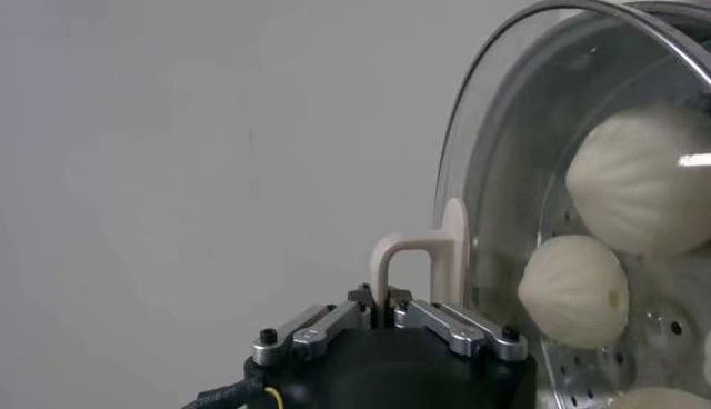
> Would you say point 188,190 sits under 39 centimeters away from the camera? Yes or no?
no
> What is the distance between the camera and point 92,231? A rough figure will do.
around 50 centimeters
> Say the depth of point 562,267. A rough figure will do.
around 23 centimeters
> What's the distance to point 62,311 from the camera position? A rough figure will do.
around 51 centimeters
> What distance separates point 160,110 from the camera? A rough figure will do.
around 49 centimeters
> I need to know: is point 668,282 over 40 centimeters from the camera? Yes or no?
no
